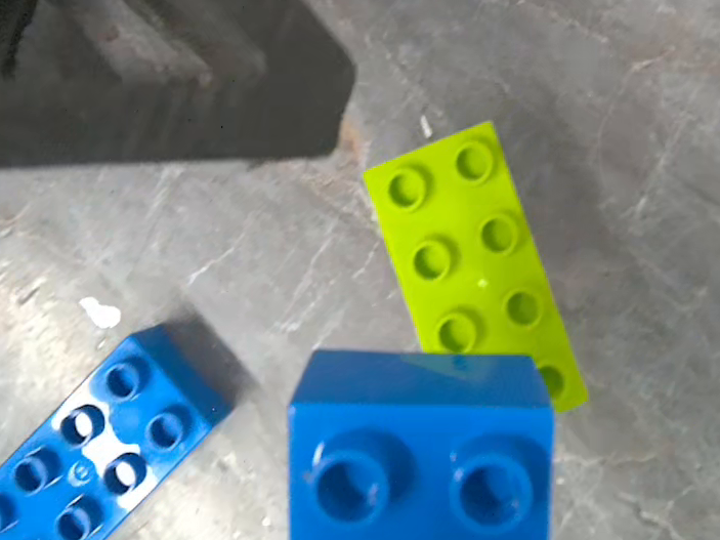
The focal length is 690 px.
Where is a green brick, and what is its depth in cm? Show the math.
Location: (443, 193)
Endpoints: (408, 308), (541, 261)
Apparent size = sqrt((541 - 408)^2 + (308 - 261)^2) = 141 px
True size ≈ 3.2 cm
Distance from the camera = focal length * true size / apparent size = 690 * 3.2 / 141 = 15.7 cm
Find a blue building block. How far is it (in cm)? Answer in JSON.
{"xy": [423, 441], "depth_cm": 8.2}
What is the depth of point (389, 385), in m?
0.087
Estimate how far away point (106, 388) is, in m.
0.173
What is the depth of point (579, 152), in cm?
19.5
